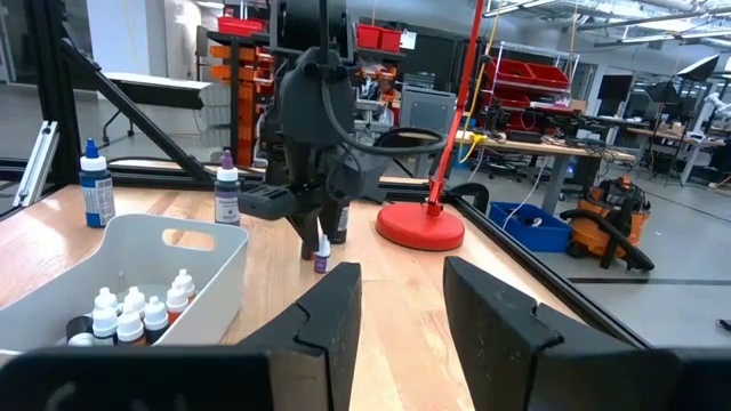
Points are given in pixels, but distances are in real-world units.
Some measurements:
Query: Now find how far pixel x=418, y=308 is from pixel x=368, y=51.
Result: 2.08 meters.
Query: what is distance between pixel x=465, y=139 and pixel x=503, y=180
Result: 2.22 meters.
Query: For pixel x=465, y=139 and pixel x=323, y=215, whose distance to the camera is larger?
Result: Pixel x=465, y=139.
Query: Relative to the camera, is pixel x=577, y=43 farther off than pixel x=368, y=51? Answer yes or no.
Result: Yes.
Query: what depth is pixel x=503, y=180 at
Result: 4.35 meters.
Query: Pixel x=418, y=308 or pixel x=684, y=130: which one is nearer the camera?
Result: Pixel x=418, y=308.
